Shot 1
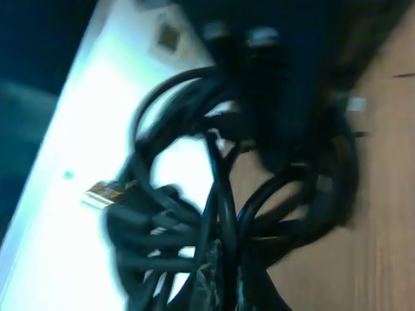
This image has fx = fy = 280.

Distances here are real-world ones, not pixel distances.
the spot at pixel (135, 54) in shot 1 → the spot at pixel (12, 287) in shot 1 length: 0.53 m
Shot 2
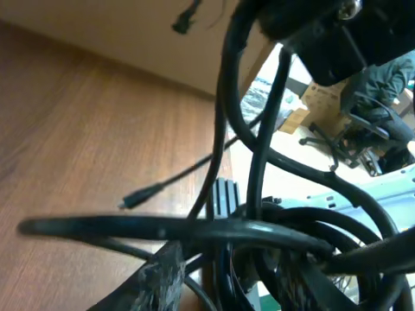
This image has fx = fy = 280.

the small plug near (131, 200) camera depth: 0.49 m
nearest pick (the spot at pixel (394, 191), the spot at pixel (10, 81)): the spot at pixel (394, 191)
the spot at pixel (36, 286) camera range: 0.36 m
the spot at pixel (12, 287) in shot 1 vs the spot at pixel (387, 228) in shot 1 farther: the spot at pixel (12, 287) in shot 1
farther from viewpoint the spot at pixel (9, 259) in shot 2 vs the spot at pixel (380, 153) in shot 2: the spot at pixel (380, 153) in shot 2
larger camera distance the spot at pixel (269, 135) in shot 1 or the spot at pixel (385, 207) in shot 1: the spot at pixel (385, 207) in shot 1
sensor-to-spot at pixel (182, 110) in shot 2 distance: 0.73 m
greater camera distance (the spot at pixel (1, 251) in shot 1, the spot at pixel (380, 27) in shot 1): the spot at pixel (1, 251) in shot 1
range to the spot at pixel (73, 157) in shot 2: 0.51 m
